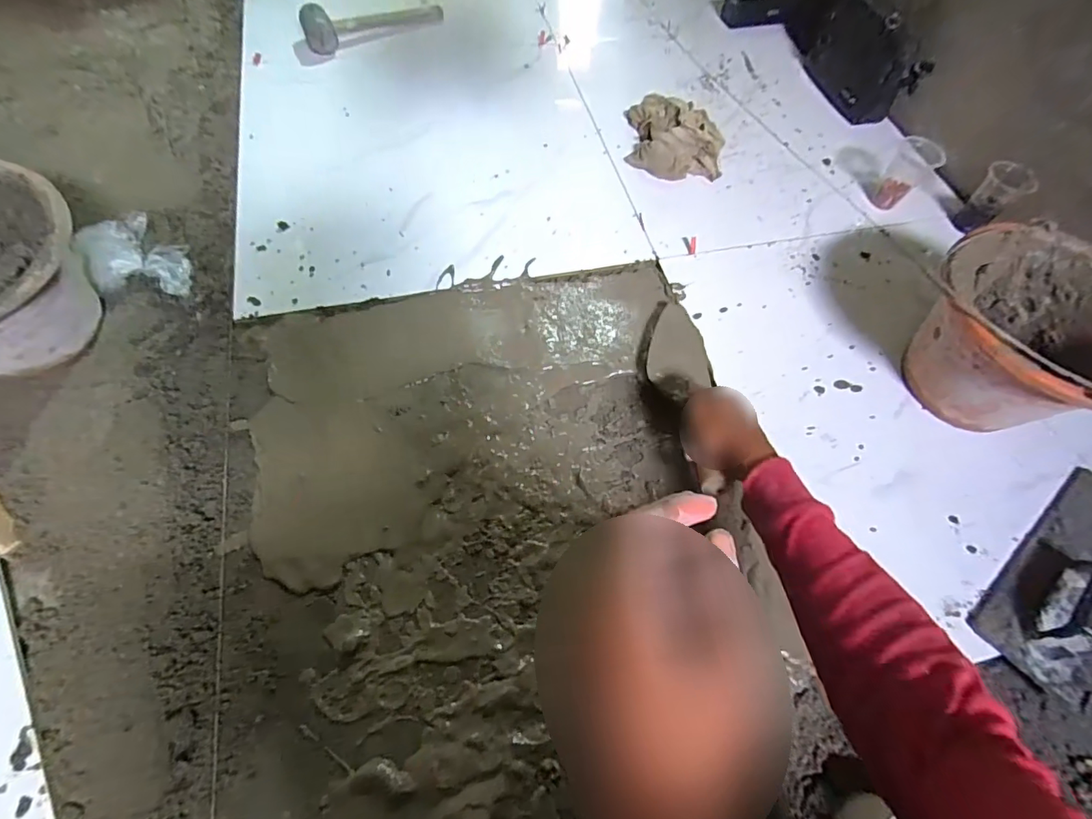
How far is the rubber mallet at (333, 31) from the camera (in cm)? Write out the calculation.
Edges: (298, 18), (442, 20)
True size: about 28.1 cm
Size in the image = sqrt((442 - 298)^2 + (20 - 18)^2) = 144 px
Focal length: about 510 px
Depth = focal length * true size / size in the image = 510 * 28.1 / 144 = 99.5 cm
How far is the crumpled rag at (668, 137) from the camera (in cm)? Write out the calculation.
Edges: (624, 159), (719, 159)
True size: about 16.7 cm
Size in the image = 719 - 624 = 95 px
Depth = focal length * true size / size in the image = 510 * 16.7 / 95 = 89.7 cm
